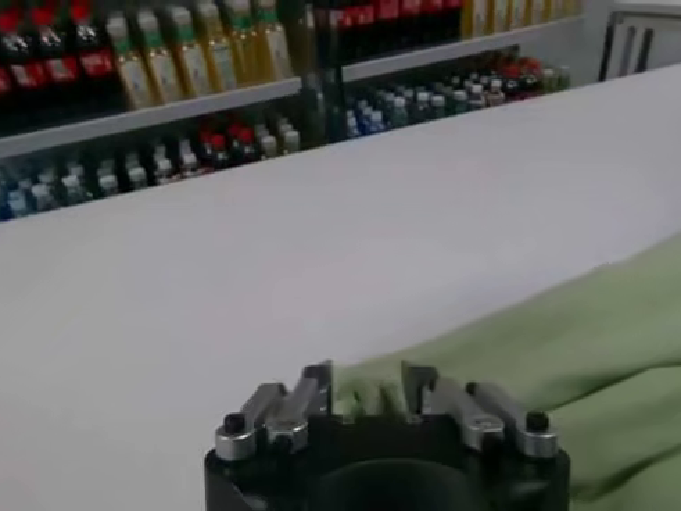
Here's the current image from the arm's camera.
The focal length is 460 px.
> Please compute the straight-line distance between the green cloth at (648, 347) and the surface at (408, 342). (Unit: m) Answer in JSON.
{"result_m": 0.147}
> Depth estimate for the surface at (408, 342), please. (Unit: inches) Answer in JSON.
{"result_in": 12.2}
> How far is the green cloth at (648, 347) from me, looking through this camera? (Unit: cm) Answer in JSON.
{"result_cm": 27.6}
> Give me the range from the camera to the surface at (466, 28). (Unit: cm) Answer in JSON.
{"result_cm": 140.5}
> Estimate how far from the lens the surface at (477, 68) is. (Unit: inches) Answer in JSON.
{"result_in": 64.8}
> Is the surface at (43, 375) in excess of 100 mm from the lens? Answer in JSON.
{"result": true}
